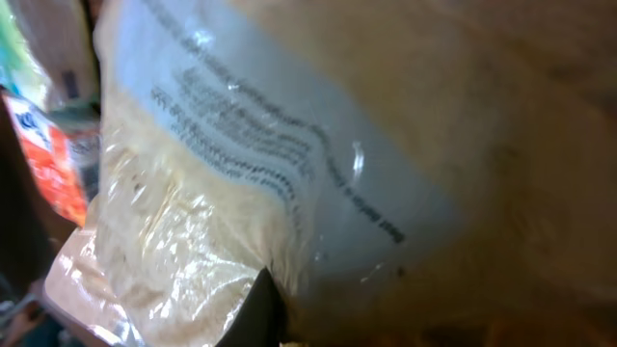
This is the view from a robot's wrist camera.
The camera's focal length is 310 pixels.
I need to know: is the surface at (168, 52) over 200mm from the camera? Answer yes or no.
No
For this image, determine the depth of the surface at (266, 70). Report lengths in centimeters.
About 9.4cm
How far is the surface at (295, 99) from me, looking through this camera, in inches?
About 3.6in
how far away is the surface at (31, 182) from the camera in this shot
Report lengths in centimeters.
About 28.2cm
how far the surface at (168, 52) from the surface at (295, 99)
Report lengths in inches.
About 2.1in
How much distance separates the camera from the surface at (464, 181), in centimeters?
About 7.8cm
